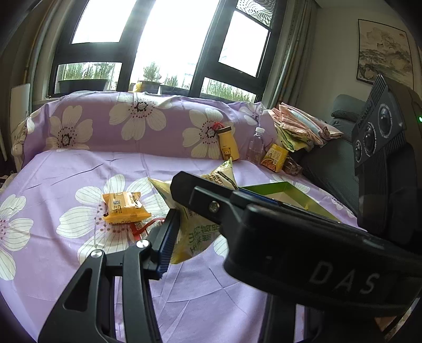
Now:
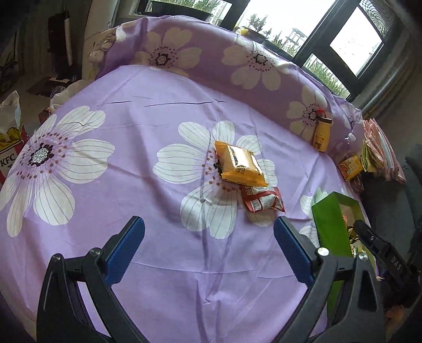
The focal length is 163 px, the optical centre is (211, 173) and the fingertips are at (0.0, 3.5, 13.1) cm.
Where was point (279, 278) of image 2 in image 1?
[200, 297]
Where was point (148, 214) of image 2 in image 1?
[58, 264]
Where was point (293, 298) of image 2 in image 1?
[234, 311]
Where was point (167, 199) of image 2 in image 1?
[68, 251]
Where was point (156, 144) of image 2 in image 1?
[59, 212]
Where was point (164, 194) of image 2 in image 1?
[66, 247]
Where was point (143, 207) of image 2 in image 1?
[54, 260]
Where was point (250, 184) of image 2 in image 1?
[135, 219]
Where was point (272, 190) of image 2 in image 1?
[160, 217]
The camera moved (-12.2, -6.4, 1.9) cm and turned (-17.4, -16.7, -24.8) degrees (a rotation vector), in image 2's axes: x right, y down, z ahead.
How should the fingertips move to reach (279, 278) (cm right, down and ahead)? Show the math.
Same point in image 1: (200, 297)
Lens distortion: too large to triangulate
Depth by eye ≈ 19.7 cm
Right of the camera ≈ 10.5 cm
Down from the camera ≈ 16.2 cm
Offset = (right, down, depth) - fingertips = (10.5, 16.2, 19.7) - (0.0, 3.5, 13.1) = (10.5, 12.7, 6.6) cm
Would closing now pinch that exact spot? no
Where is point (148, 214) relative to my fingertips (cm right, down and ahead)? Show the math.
Same point in image 1: (58, 264)
Lens distortion: too large to triangulate
Depth by eye ≈ 18.5 cm
Right of the camera ≈ -7.8 cm
Down from the camera ≈ 5.1 cm
Offset = (right, down, depth) - fingertips = (-7.8, 5.1, 18.5) - (0.0, 3.5, 13.1) = (-7.8, 1.6, 5.4) cm
Would closing now pinch that exact spot? no
